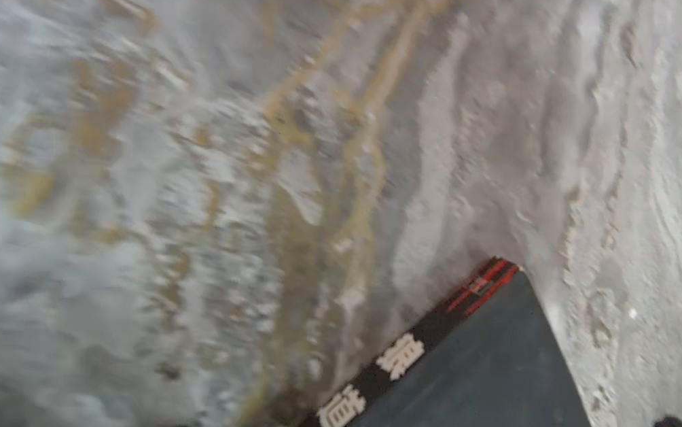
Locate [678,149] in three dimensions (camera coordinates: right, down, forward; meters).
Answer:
(0.124, -0.021, 0.147)

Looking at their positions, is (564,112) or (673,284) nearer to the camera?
(564,112)

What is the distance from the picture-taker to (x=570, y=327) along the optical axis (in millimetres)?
141

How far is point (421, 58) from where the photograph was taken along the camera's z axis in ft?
0.359

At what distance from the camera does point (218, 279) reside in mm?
103

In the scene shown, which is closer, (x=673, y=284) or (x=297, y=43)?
(x=297, y=43)

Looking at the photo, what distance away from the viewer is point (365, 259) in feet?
0.372

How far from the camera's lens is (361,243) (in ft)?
0.369

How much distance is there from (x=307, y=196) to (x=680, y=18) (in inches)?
5.62

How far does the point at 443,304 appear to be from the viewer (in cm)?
11.8

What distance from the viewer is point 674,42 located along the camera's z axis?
0.454 feet

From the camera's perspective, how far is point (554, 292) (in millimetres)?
137

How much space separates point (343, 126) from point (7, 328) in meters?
0.070

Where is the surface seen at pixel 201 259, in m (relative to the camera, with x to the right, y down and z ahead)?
(-0.027, 0.008, 0.102)

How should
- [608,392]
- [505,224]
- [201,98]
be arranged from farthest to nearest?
[608,392], [505,224], [201,98]

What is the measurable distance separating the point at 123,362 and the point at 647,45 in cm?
16.7

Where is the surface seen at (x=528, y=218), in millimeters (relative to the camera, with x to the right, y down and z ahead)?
(56, 2, 129)

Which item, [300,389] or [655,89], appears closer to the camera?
[300,389]

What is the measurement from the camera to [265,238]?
0.105m

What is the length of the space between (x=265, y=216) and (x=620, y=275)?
122 mm

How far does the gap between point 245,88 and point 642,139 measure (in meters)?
0.130

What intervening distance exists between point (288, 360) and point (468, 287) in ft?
0.156

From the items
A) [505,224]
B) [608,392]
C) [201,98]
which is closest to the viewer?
[201,98]
